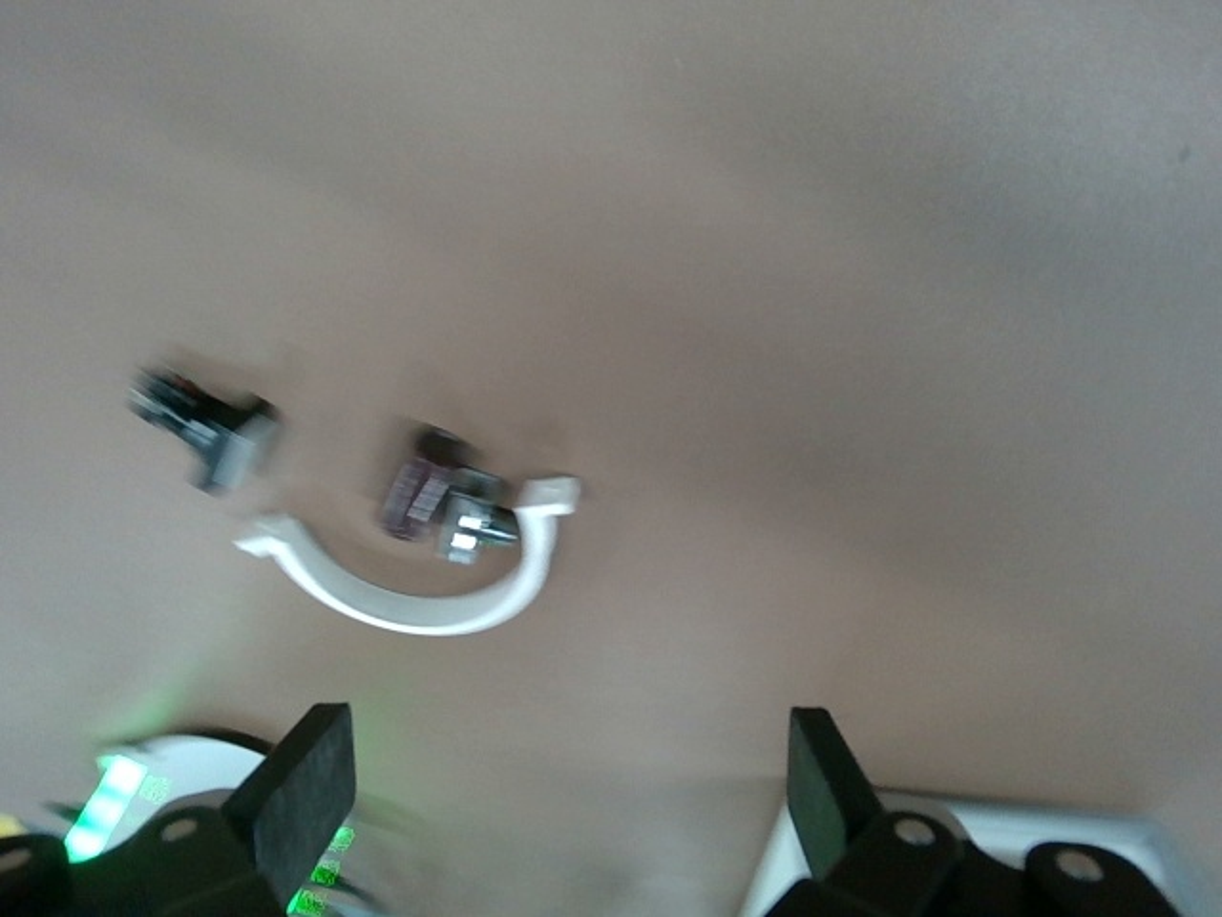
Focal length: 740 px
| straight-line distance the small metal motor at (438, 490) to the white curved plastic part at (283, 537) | 4.3 inches. |
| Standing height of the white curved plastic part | 1.0 inches. |
